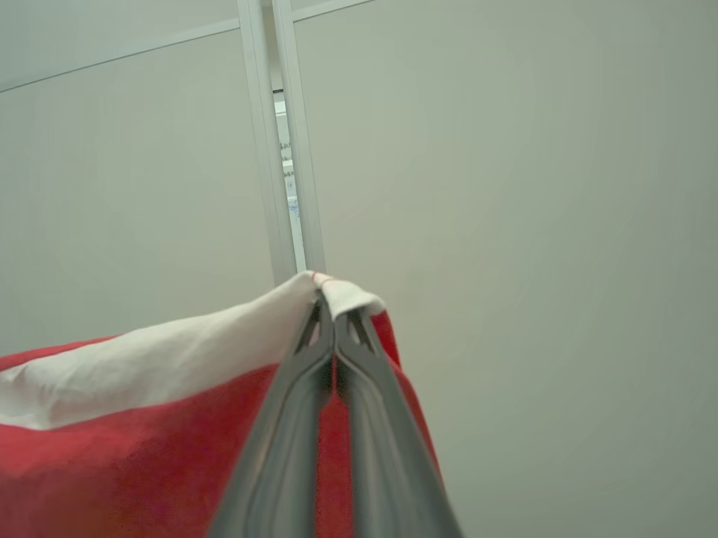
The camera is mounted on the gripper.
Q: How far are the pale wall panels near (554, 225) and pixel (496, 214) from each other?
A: 8.3 cm
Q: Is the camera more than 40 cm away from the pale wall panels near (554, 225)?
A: yes
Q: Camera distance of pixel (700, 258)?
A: 55.5 cm
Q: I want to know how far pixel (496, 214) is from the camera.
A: 57.4 cm
